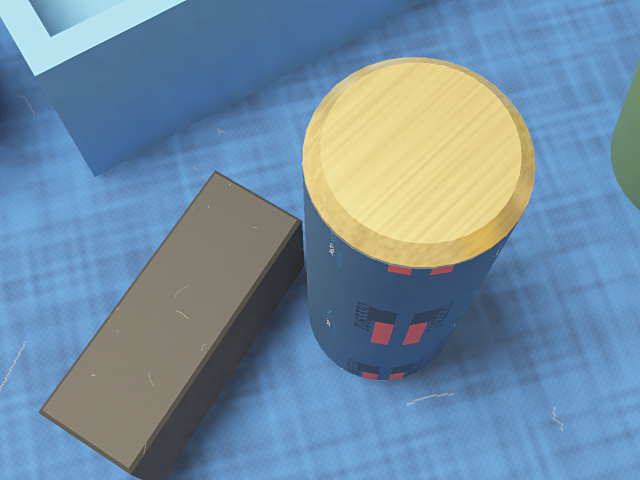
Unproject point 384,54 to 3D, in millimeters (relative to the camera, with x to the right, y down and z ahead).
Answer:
(27, -78, 353)

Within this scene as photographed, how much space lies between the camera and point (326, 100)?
19.6 centimetres

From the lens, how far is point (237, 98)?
0.34 meters

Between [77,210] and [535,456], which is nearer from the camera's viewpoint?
[535,456]

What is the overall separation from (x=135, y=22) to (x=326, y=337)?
119 millimetres

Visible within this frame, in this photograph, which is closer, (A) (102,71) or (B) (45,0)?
(A) (102,71)

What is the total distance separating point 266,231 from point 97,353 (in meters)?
0.07

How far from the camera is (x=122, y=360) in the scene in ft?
0.85

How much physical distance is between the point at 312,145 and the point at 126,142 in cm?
15.3

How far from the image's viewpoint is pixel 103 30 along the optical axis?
26.9cm

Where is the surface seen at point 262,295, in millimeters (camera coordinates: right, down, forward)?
(-19, 18, 281)

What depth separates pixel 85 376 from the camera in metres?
0.26

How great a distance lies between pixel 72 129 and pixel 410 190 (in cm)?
15.8

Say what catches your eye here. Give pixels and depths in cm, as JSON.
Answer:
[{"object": "block", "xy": [180, 329], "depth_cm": 26.2}]

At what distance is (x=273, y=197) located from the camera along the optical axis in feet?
1.08

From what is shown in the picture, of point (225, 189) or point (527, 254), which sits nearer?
point (225, 189)

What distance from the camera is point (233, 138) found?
0.34m

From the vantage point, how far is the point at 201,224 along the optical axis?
274 mm
